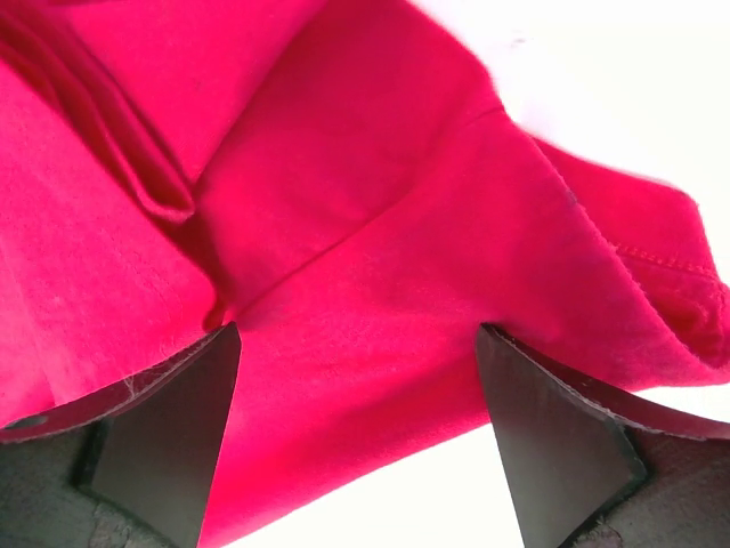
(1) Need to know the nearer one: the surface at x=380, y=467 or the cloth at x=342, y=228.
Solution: That's the cloth at x=342, y=228.
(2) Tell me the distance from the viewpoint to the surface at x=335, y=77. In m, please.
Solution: 0.121 meters, roughly.
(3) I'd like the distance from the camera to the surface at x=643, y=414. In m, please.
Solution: Close to 0.076 meters.
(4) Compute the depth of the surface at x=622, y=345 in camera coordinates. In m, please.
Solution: Around 0.129 meters.
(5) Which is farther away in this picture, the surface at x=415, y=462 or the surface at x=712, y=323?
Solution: Farther: the surface at x=415, y=462
